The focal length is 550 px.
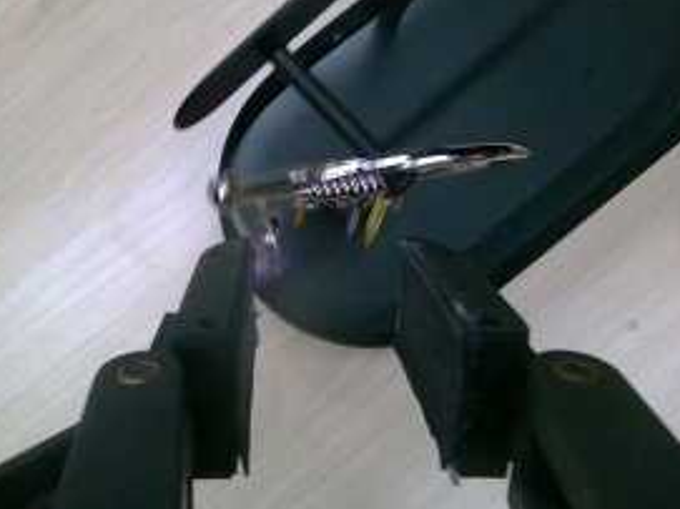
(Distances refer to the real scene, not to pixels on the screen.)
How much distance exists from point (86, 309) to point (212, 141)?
11.3cm

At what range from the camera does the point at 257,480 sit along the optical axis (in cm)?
29.2

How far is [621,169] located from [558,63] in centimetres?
6.6

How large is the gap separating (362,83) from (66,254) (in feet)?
0.601

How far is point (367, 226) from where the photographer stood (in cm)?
29.3

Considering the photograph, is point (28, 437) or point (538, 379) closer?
point (538, 379)

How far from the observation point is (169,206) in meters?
0.282

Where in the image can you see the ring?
[372,171]

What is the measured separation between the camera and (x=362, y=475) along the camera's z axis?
30.0 cm

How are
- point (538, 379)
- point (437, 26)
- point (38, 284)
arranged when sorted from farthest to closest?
1. point (437, 26)
2. point (38, 284)
3. point (538, 379)

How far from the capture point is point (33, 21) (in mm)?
270

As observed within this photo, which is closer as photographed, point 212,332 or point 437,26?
point 212,332

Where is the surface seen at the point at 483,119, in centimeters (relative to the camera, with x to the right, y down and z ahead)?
(7.5, -7.3, 30.0)

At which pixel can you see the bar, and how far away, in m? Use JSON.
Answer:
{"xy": [297, 8], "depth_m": 0.105}

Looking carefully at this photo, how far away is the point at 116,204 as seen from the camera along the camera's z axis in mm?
279

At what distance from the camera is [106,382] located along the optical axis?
65 millimetres

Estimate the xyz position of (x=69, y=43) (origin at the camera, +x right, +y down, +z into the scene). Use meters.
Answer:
(-0.145, -0.113, 0.273)

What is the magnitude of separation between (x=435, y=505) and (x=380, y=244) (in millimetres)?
146

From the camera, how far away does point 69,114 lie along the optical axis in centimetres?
27.4
